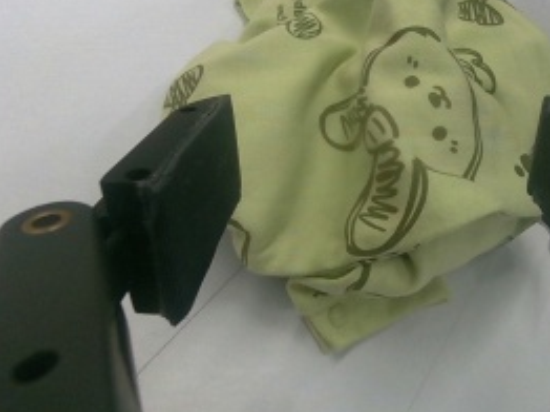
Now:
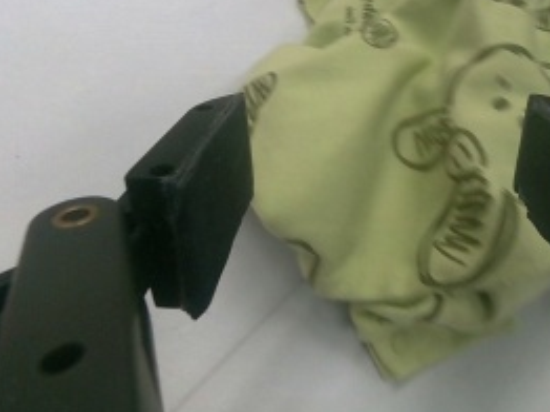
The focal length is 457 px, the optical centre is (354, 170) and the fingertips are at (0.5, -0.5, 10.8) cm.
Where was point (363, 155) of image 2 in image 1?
[291, 138]
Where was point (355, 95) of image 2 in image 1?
[281, 82]
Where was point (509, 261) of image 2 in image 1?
[420, 222]
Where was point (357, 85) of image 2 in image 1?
[283, 73]
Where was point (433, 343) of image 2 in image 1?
[370, 314]
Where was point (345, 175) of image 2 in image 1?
[272, 156]
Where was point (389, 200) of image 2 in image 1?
[318, 180]
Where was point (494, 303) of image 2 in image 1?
[415, 264]
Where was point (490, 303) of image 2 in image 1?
[412, 265]
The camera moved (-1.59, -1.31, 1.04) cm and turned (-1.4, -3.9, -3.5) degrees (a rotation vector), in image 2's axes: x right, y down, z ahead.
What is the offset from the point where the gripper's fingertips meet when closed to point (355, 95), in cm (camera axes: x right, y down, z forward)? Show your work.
In image 1: (281, 82)
Lens distortion: small
With the camera's turn undone = (281, 82) rotated by (1.4, 3.9, 3.5) degrees = (318, 68)
Parallax in x = 318 - 355 = -37 px
Pixels from centre = 318 - 354 = -36 px
Depth = (focal length · move right - pixels from centre · move ahead) / parallax = (457 · (-1.59) - (-36) · 1.04) / (-37) = (-726.63 - (-37.44)) / (-37) = -689.19 / (-37) = 18.6 cm
Right of the camera = (x - centre x) · depth / focal length = (355 - 354) · 18.6 / 457 = 0.0 cm
Down from the camera = (y - centre y) · depth / focal length = (95 - 170) · 18.6 / 457 = -3.1 cm
From the fingertips = (right, down, depth) - fingertips = (0.0, -3.1, 18.6) - (0.5, -0.5, 10.8) = (-0.5, -2.6, 7.8) cm
If I closed now, would that point be between the fingertips? no
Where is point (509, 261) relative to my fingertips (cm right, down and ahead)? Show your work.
In image 1: (420, 222)
Lens distortion: small
With the camera's turn undone = (420, 222) rotated by (1.4, 3.9, 3.5) degrees = (449, 216)
Parallax in x = 449 - 509 = -60 px
Pixels from centre = 449 - 354 = 95 px
Depth = (focal length · move right - pixels from centre · move ahead) / parallax = (457 · (-1.59) - 95 · 1.04) / (-60) = (-726.63 - 98.8) / (-60) = -825.43 / (-60) = 13.8 cm
Right of the camera = (x - centre x) · depth / focal length = (509 - 354) · 13.8 / 457 = 4.7 cm
Down from the camera = (y - centre y) · depth / focal length = (261 - 170) · 13.8 / 457 = 2.7 cm
From the fingertips = (right, down, depth) - fingertips = (4.7, 2.7, 13.8) - (0.5, -0.5, 10.8) = (4.2, 3.2, 3.0) cm
If I closed now, would that point be between the fingertips? no
